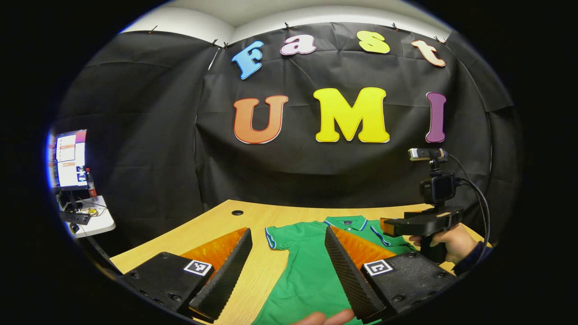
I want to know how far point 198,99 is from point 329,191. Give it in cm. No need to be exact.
105 centimeters or so.

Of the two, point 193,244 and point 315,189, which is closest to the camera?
Point 193,244 is nearer the lens.

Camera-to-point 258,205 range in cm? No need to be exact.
It's roughly 67 centimeters from the lens.

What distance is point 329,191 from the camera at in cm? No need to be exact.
About 66 centimeters.

